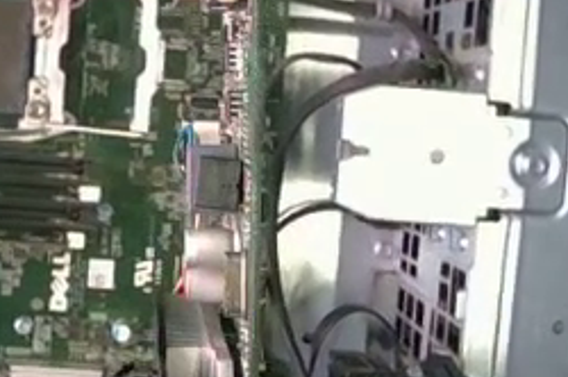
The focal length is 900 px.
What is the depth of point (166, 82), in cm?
39.7
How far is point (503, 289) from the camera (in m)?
0.329
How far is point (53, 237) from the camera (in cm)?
39.3
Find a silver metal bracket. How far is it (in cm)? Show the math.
Pixel: (430, 157)
Opposite edges: (450, 223), (459, 91)
Size in pixels = sqrt((459 - 450)^2 + (223 - 91)^2) = 132 px
True size: about 4.8 cm
Distance = focal length * true size / size in pixels = 900 * 4.8 / 132 = 32.7 cm
